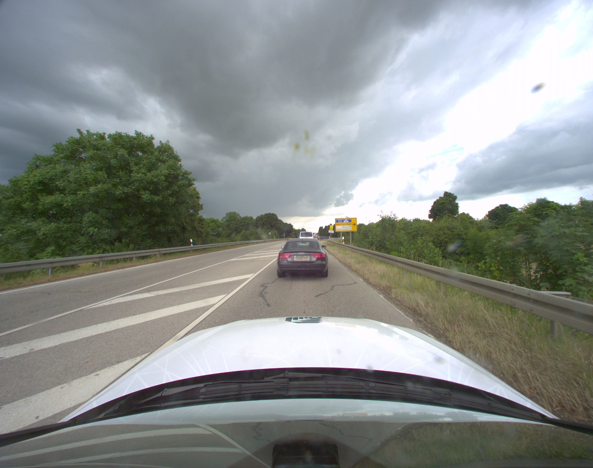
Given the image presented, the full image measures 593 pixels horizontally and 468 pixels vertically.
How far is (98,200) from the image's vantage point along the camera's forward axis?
1300cm

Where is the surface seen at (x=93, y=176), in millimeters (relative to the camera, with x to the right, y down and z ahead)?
(-12164, -3235, 13008)

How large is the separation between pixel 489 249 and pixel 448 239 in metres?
16.9

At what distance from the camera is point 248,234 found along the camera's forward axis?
42451mm

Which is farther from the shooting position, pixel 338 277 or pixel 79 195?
pixel 79 195

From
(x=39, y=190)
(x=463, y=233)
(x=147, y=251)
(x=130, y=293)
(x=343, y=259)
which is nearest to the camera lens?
(x=130, y=293)

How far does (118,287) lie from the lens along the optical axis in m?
6.70

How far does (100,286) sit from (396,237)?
44.8ft

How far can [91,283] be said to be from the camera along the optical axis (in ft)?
24.3

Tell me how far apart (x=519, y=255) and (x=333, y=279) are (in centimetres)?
480

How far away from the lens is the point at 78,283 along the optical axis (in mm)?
7413

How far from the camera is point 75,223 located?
13.1 metres

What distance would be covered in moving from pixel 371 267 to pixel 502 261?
12.0ft

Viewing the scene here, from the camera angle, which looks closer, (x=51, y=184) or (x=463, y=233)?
(x=51, y=184)

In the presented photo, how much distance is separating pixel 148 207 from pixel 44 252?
6294 millimetres

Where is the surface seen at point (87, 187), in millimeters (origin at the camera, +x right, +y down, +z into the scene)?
(-13378, -2825, 13945)

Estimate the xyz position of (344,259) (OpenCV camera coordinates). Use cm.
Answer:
(240, 146, 1208)

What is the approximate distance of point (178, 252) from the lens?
57.7 ft

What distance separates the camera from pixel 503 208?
194 feet

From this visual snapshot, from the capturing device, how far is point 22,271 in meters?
7.35

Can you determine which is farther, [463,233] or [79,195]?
[463,233]

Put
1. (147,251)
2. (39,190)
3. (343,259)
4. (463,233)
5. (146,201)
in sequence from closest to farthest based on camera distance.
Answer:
(343,259) < (147,251) < (146,201) < (39,190) < (463,233)

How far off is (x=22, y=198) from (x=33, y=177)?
139 centimetres
